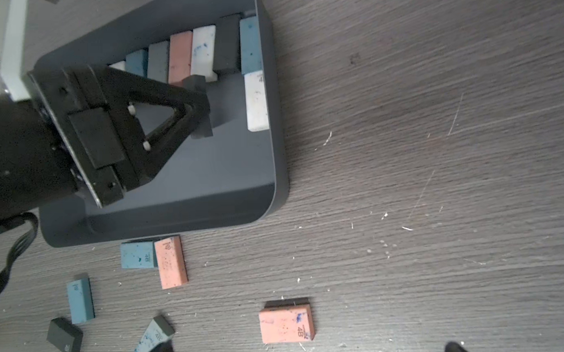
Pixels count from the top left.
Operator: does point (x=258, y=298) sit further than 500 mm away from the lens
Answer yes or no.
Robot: no
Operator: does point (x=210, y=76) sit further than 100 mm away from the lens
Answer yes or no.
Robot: yes
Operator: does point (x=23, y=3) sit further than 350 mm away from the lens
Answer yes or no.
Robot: no
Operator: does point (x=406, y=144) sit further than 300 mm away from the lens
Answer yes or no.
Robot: no
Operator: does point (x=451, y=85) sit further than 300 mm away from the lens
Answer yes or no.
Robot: no
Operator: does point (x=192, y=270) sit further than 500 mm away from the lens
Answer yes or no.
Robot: no
